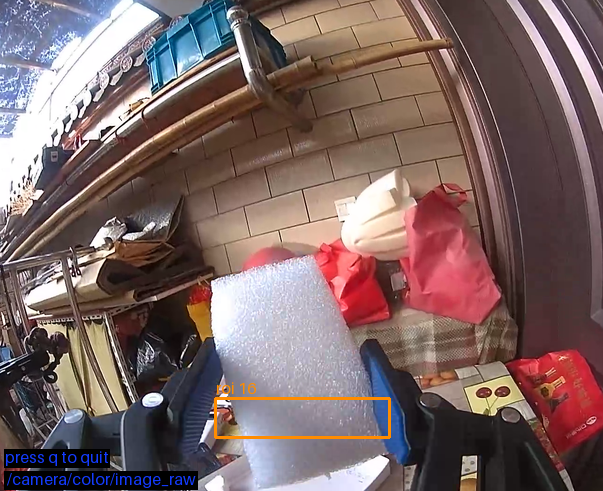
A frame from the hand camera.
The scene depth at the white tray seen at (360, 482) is 37.7 cm.
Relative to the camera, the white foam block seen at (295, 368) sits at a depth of 10.0 cm.
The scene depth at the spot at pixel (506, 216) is 68.1 cm.
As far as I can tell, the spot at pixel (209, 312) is 102.8 cm from the camera.
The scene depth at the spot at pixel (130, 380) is 101.3 cm.
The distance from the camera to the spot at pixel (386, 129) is 103.1 cm.
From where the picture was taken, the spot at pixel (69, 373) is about 116.3 cm away.
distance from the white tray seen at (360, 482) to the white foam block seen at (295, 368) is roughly 47.3 cm
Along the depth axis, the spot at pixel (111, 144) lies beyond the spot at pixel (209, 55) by 16.9 cm.
